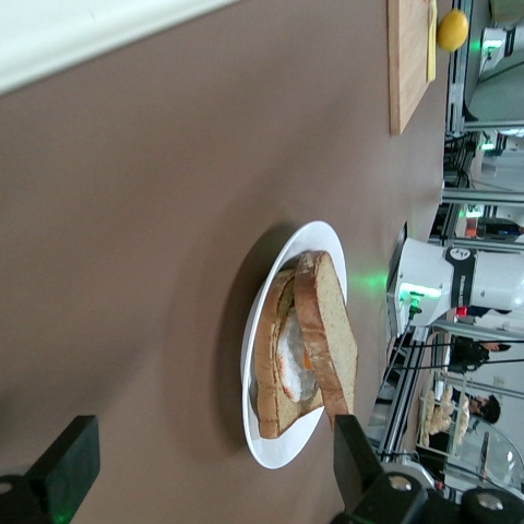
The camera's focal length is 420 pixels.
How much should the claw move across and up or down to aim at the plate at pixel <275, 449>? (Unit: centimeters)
3.8 cm right, 11.3 cm down
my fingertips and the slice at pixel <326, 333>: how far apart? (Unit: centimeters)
18.6 cm
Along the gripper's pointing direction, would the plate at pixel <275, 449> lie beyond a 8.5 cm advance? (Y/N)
Y
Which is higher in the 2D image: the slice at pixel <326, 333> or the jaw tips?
the slice at pixel <326, 333>
